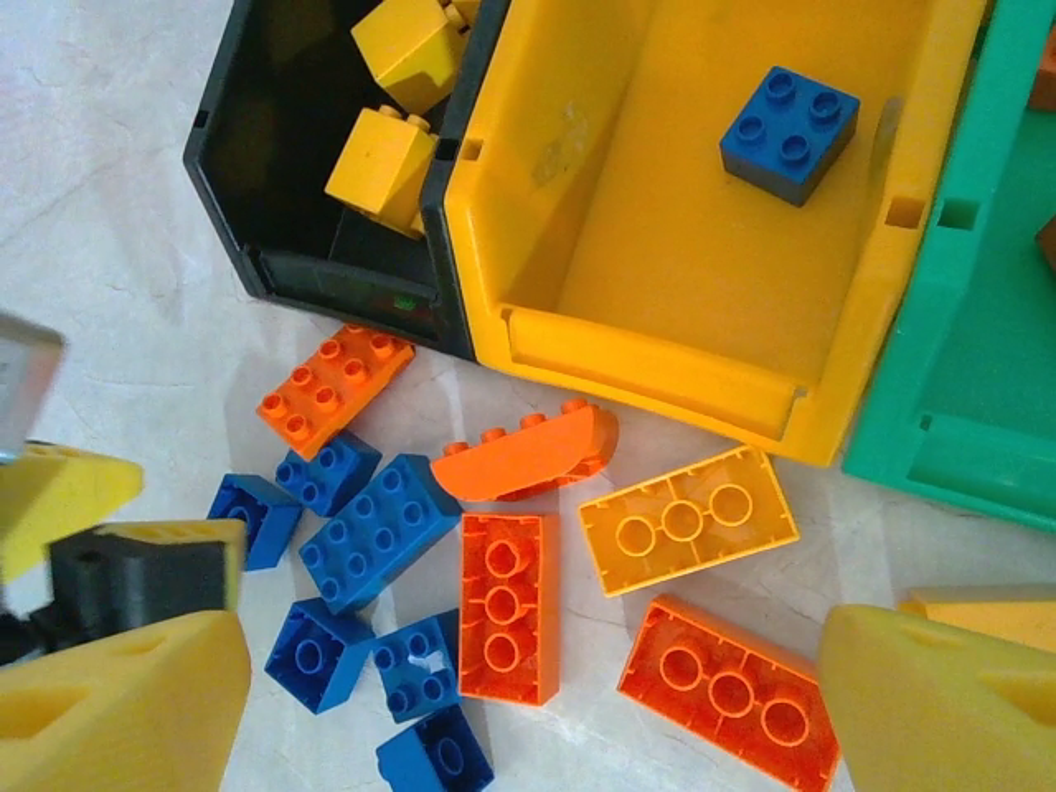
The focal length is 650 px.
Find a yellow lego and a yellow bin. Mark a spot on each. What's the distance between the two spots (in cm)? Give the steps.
Yellow lego: at (702, 515), depth ≈ 20.5 cm
Yellow bin: at (629, 273), depth ≈ 24.3 cm
Offset in the image plane ≈ 8.6 cm
Depth offset = 24.3 - 20.5 = 3.8 cm
Distance = sqrt(offset in the image plane^2 + depth offset^2) = sqrt(8.6^2 + 3.8^2) = 9.4 cm
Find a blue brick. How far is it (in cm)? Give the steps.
Position in the image: (797, 122)
Edges: (748, 106), (832, 161)
Apparent size = sqrt((832 - 748)^2 + (161 - 106)^2) = 100 px
Real size ≈ 3.3 cm
Depth = focal length * real size / apparent size = 650 * 3.3 / 100 = 21.4 cm
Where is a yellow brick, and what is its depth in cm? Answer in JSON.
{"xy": [408, 40], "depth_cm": 26.1}
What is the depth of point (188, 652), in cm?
7.9
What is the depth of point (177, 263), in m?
0.351
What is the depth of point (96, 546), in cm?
19.4
